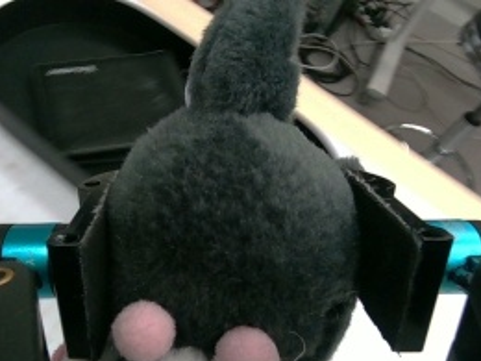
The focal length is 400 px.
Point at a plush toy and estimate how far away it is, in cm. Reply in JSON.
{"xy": [230, 206], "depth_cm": 7.9}
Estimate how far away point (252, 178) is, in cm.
7.9
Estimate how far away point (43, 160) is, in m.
0.267
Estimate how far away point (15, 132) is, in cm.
26.6
